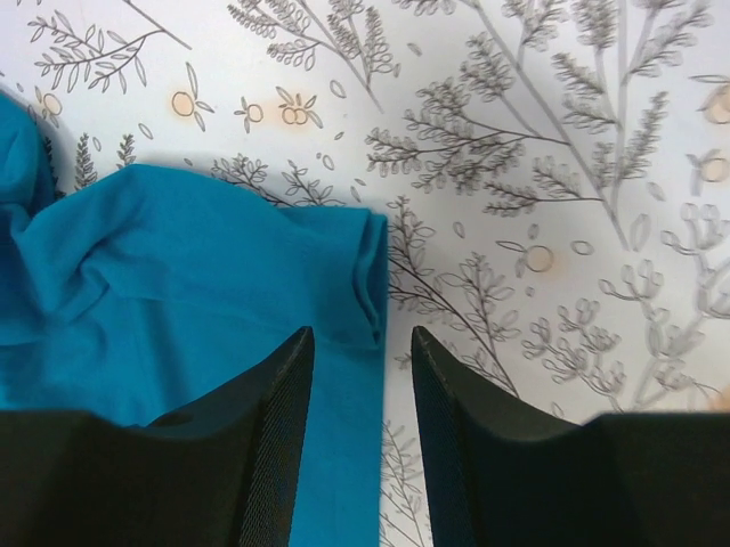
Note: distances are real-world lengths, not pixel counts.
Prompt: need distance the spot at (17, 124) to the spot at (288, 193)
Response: About 108 mm.

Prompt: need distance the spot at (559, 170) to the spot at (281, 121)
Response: About 93 mm.

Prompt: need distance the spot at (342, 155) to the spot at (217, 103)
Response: About 48 mm.

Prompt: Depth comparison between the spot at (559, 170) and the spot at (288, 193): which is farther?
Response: The spot at (288, 193).

